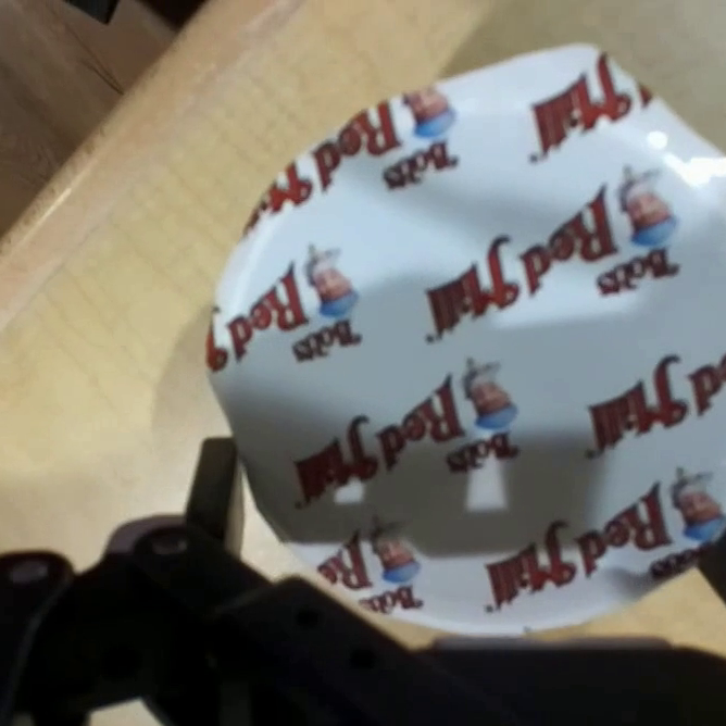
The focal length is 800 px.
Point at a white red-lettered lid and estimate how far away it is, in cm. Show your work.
Position in the image: (504, 336)
Edge pixels: (416, 92), (605, 610)
Apparent size = √((605 - 416)² + (610 - 92)²) = 551 px
Real size ≈ 9.1 cm
Depth = focal length · real size / apparent size = 800 · 9.1 / 551 = 13.2 cm
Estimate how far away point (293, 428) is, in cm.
14.0
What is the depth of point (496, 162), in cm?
11.9
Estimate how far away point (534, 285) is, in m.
0.123
